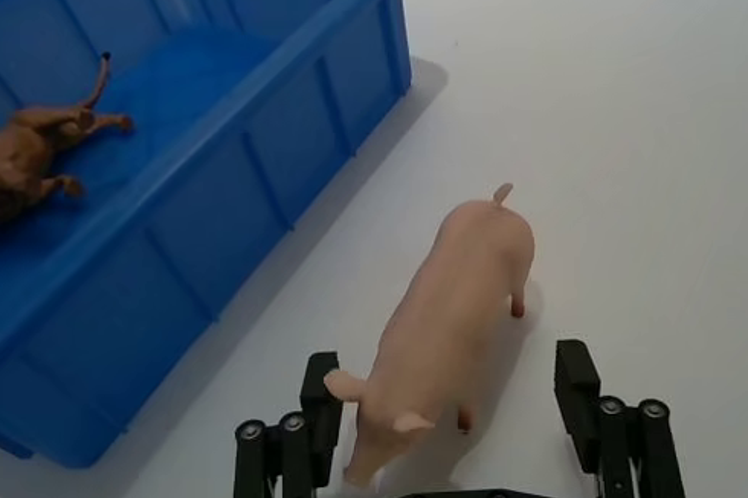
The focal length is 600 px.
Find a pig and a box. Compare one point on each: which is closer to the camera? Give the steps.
Pig: at (457, 298), depth ≈ 16.5 cm
Box: at (298, 145), depth ≈ 23.6 cm
Depths: 16.5 < 23.6
Answer: pig
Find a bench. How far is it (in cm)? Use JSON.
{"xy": [709, 75], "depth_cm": 28.9}
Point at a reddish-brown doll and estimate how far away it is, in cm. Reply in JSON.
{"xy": [8, 159], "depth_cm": 25.6}
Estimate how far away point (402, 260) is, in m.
0.237
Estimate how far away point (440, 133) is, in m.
0.282
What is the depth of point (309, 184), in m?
0.253
